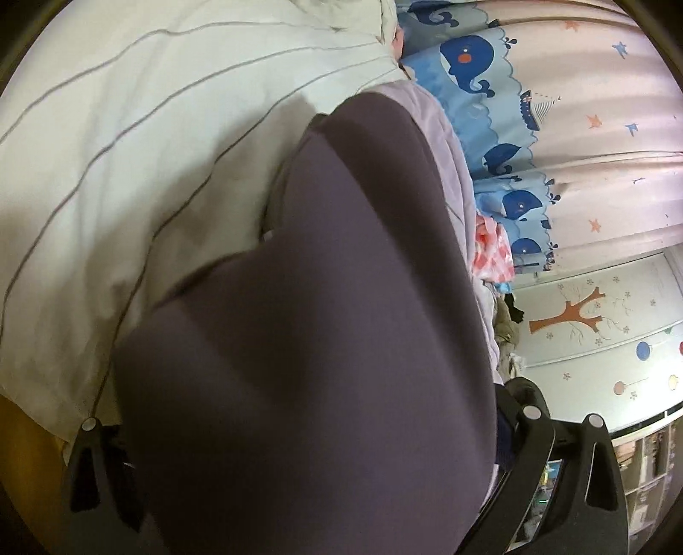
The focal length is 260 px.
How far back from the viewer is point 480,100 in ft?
2.579

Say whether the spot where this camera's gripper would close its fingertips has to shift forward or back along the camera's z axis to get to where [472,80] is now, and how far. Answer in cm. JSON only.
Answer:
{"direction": "forward", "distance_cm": 59.0}

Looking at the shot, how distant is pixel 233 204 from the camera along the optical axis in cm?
13.7

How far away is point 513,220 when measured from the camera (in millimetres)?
1123

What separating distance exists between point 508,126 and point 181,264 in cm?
131.2

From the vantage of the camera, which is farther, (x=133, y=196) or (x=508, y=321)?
(x=508, y=321)

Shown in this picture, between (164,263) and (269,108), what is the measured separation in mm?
159

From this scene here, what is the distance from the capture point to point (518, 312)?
158.3 centimetres

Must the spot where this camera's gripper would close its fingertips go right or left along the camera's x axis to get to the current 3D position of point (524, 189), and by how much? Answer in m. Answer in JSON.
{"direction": "right", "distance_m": 0.855}

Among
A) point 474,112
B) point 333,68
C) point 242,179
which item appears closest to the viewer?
point 242,179

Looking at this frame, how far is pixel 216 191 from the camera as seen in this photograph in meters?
0.127

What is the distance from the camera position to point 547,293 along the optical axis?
1.518 m

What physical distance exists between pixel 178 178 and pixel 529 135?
53.67 inches

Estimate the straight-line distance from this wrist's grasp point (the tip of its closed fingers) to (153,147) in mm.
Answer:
143

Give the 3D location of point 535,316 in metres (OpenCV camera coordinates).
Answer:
(1.377, 0.220, 1.503)

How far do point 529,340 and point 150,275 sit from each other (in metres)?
1.969

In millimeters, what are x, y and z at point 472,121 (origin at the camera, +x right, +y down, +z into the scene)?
(568, -725, 879)

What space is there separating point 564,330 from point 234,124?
6.611 feet

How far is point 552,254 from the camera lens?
49.85 inches

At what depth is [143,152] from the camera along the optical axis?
0.275ft

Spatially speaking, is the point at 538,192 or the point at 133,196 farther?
the point at 538,192

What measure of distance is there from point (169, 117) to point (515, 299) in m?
2.116

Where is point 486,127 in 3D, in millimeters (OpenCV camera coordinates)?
(644, -711, 885)

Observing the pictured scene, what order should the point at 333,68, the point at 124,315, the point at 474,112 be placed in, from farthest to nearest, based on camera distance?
the point at 474,112 → the point at 333,68 → the point at 124,315

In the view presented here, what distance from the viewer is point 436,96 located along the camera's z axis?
2.704ft

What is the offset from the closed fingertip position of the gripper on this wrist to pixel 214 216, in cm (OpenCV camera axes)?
(-6.8, -7.2, -0.6)

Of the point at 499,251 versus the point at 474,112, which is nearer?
the point at 474,112
